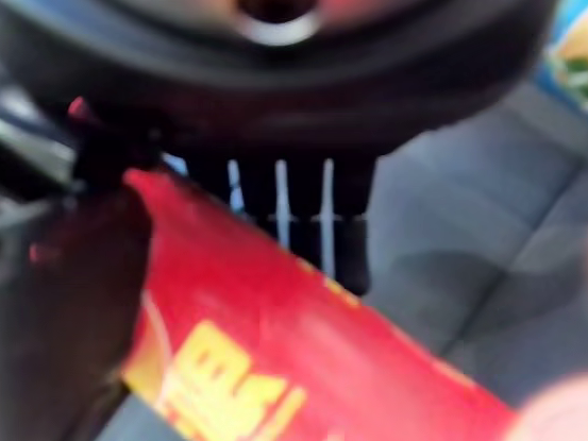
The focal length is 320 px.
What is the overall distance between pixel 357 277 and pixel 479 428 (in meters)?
0.053

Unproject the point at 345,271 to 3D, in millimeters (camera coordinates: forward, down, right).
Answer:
(110, 18, 17)

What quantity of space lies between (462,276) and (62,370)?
0.257m

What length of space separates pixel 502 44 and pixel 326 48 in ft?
0.089

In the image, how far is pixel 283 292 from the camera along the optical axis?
8.6 centimetres

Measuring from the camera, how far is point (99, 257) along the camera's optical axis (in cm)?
6.6

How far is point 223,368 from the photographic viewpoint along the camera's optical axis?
8.0 centimetres

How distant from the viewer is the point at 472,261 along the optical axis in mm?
249

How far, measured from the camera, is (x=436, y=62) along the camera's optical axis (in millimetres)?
50

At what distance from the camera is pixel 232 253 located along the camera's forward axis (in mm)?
86

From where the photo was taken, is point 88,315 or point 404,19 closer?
point 404,19

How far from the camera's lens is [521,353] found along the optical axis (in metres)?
0.178

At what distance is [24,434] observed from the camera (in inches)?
2.65

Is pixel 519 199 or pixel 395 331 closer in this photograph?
pixel 395 331

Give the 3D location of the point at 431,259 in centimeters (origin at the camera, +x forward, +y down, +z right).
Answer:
(25.5, 3.2, 10.9)

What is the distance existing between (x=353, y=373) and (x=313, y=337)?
0.014 m

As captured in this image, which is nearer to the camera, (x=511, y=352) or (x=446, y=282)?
(x=511, y=352)
